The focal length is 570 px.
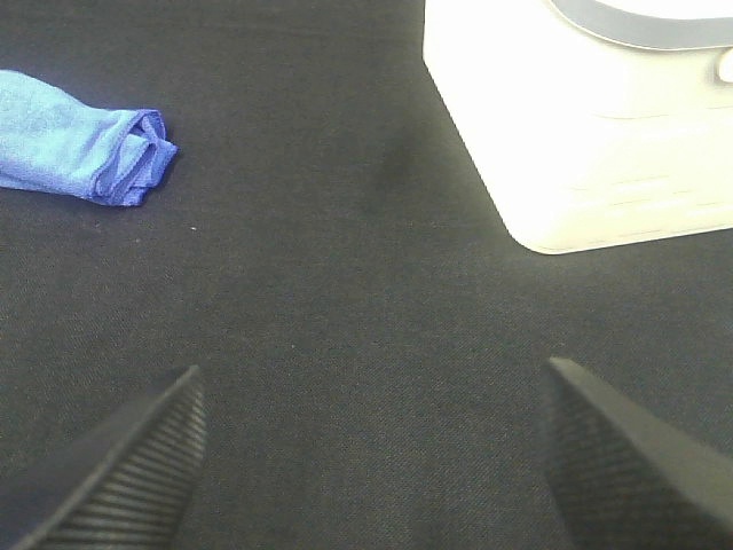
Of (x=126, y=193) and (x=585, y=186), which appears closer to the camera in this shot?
(x=585, y=186)

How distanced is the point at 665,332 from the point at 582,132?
6.81 inches

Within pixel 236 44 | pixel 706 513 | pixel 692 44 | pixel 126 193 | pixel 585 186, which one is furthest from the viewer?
pixel 236 44

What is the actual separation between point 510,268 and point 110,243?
31.4 cm

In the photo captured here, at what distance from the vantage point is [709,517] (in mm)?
65

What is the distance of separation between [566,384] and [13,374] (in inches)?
15.51

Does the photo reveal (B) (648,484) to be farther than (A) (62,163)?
No

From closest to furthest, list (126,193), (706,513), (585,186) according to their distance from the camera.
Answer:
(706,513) < (585,186) < (126,193)

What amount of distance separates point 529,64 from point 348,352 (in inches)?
8.65

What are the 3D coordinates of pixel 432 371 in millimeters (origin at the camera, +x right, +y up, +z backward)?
(45, -79, -391)

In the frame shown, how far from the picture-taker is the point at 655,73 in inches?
11.78

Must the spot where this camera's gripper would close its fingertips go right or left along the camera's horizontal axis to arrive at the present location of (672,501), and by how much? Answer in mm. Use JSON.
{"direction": "right", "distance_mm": 38}

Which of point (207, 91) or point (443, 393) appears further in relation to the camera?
point (207, 91)

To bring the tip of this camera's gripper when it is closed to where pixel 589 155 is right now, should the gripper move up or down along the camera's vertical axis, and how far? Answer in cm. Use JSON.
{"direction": "up", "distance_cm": 9.2}

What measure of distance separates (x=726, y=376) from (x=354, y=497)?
264mm

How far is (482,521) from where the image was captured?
33.3 centimetres

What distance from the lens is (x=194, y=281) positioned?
17.09 inches

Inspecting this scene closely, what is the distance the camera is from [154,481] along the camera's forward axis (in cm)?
9.4

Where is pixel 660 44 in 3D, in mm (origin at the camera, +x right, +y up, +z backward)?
(141, 102, -279)

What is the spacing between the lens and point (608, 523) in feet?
0.304

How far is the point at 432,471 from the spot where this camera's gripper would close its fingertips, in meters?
0.253

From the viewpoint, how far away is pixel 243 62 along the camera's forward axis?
60.9 centimetres

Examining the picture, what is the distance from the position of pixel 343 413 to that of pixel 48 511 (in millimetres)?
313

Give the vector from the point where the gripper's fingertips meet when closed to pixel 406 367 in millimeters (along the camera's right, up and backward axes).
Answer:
(27, -45, -272)

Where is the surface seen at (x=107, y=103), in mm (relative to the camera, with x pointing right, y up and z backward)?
(-252, 147, -560)

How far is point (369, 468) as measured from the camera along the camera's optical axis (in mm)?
351

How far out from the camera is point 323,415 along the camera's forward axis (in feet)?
1.216
